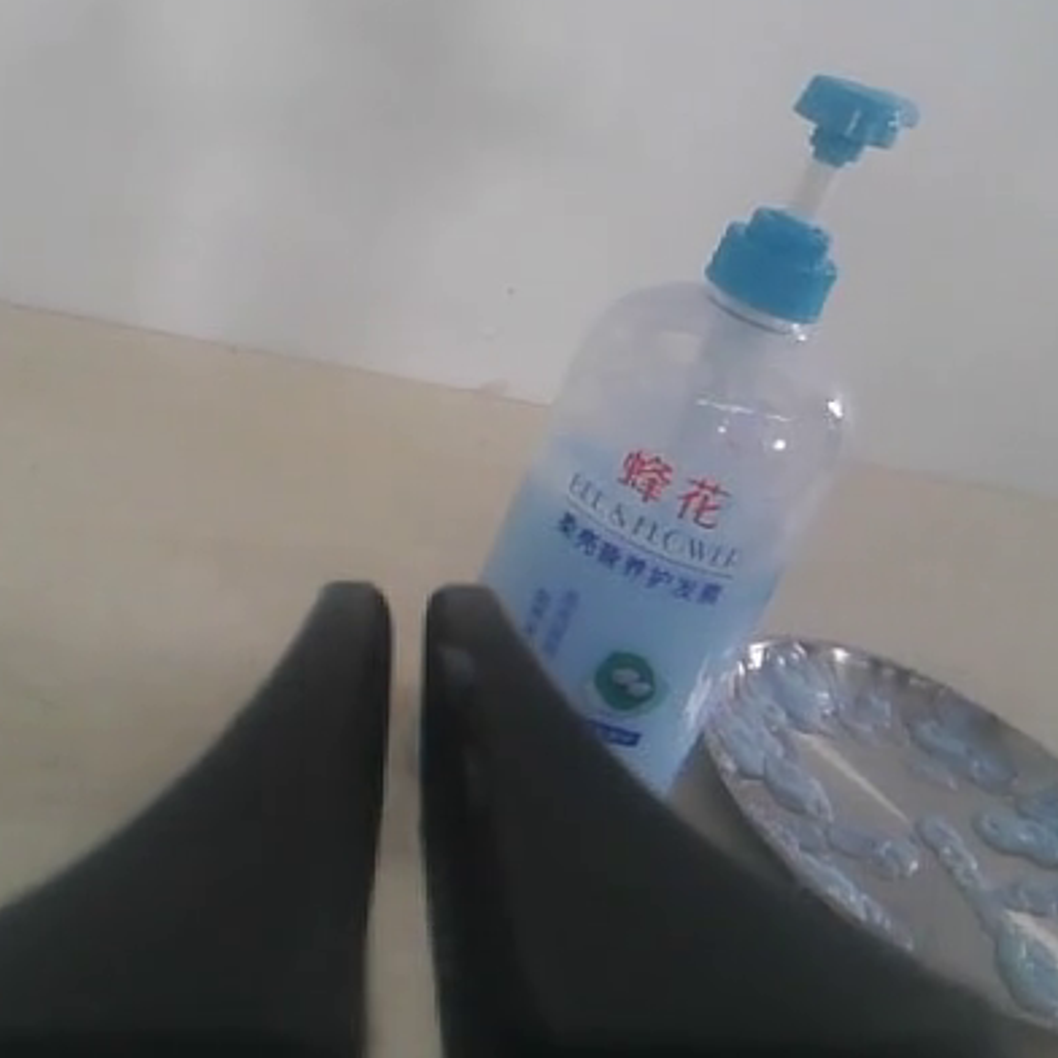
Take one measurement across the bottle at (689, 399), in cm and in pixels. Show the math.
Real size ≈ 8.0 cm
Endpoints: (583, 346), (832, 470)
Size in pixels = √((832 - 583)² + (470 - 346)²) = 278 px
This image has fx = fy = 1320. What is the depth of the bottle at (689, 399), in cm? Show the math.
Distance = focal length × real size / size in pixels = 1320 × 8.0 / 278 = 38.0 cm
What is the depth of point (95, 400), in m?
0.60
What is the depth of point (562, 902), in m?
0.07
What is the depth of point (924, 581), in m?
0.71
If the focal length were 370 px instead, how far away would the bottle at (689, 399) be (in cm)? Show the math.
Distance = focal length × real size / size in pixels = 370 × 8.0 / 278 = 10.6 cm
